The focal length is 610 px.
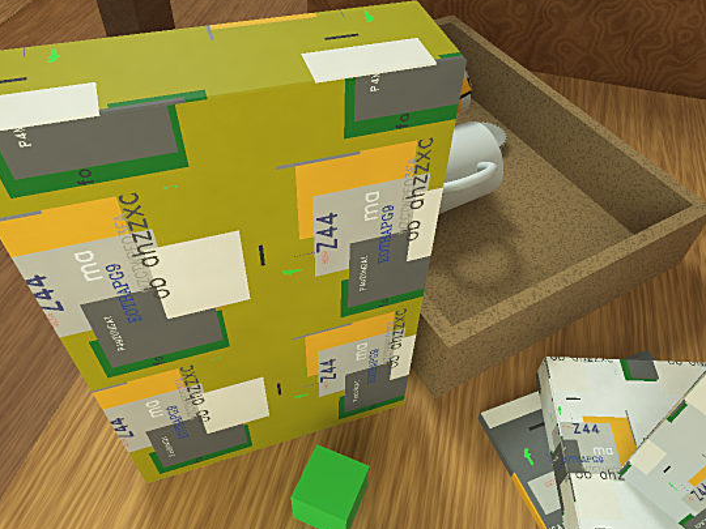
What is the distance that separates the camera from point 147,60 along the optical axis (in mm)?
244

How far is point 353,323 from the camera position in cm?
37.3

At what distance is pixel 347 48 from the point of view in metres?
0.255

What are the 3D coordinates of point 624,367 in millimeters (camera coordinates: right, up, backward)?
(213, -81, -468)

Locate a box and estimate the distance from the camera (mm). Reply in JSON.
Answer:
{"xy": [222, 216], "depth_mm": 275}

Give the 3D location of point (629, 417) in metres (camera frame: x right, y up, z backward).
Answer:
(0.204, -0.113, -0.440)

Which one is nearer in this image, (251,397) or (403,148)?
(403,148)

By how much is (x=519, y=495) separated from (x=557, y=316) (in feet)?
0.500

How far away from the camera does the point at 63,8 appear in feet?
7.945

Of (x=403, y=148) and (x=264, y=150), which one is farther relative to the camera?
(x=403, y=148)

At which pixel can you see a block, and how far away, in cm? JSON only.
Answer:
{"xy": [330, 491], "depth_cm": 39.9}

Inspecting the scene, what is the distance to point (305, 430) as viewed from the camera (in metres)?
0.459

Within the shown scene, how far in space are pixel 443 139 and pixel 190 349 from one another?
179 millimetres

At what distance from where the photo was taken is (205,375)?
0.363 meters

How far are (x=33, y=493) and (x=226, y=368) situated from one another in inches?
7.52

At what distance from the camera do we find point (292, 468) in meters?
0.449

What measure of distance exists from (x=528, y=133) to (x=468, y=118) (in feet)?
0.261

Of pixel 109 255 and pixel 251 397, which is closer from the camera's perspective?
pixel 109 255

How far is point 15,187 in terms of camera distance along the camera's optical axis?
0.231 meters
